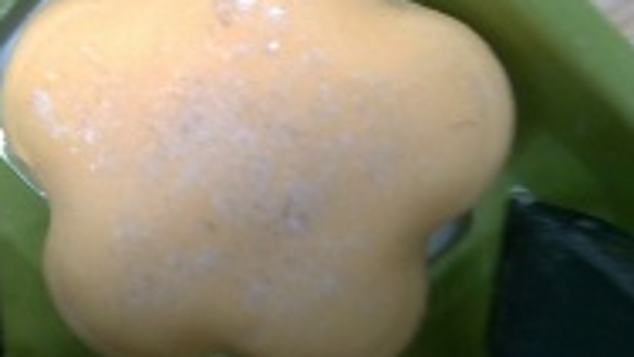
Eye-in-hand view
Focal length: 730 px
| point-to-point distance the orange flower-shaped soap near (x=257, y=136)–the green soap dish near (x=622, y=153) (cm) | 5 |
| foreground pick, the green soap dish near (x=622, y=153) vs pixel (x=160, y=109) | pixel (x=160, y=109) |
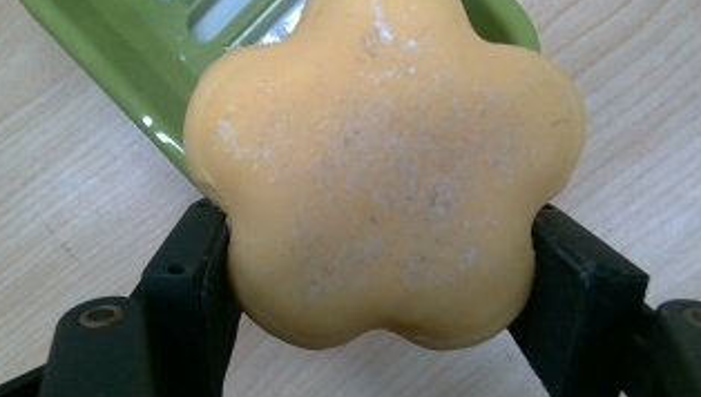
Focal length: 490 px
| point-to-point distance pixel (x=199, y=326)–the orange flower-shaped soap near (x=382, y=155) (cm) | 4 |
| foreground pick, the orange flower-shaped soap near (x=382, y=155) vs pixel (x=143, y=12) | orange flower-shaped soap near (x=382, y=155) |
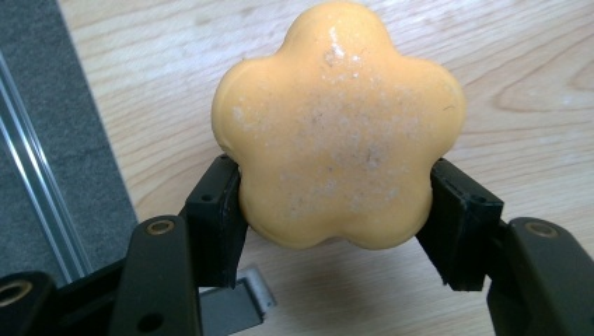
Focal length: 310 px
| point-to-point distance pixel (x=528, y=289)–the orange flower-shaped soap bar near (x=339, y=126) (cm) | 5 |
| foreground pick, pixel (x=112, y=249) vs the orange flower-shaped soap bar near (x=339, y=126) | orange flower-shaped soap bar near (x=339, y=126) |
